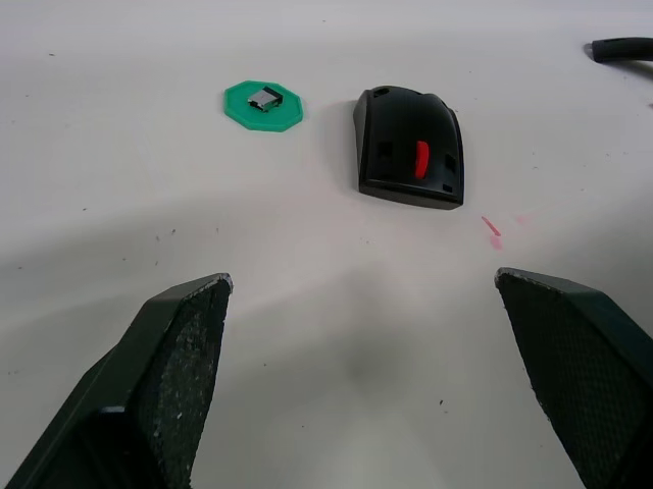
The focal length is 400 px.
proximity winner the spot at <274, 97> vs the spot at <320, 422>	the spot at <320, 422>
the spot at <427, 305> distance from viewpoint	7 in
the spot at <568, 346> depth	3 in
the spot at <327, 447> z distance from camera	5 in
